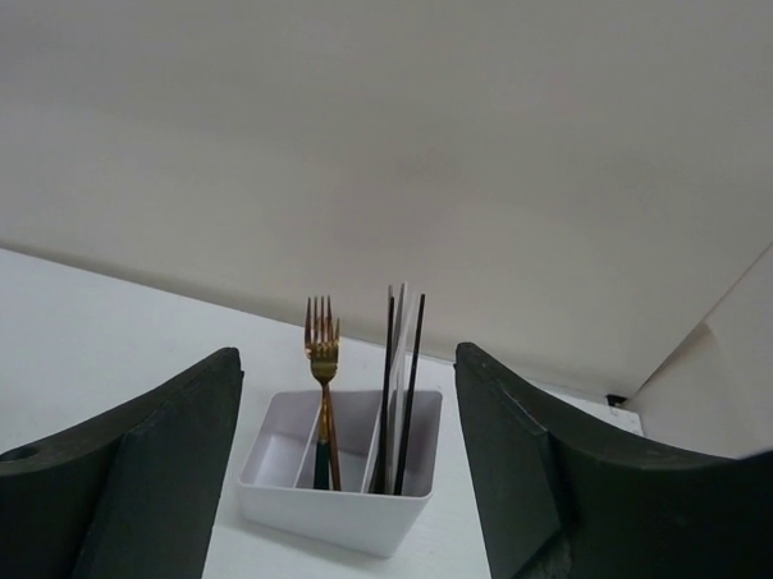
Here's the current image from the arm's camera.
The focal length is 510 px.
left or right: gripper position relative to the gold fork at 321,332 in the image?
right

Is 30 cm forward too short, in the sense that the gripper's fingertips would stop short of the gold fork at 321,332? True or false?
False

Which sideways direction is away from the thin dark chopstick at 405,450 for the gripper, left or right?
left

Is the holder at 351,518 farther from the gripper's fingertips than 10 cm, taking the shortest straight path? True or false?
True

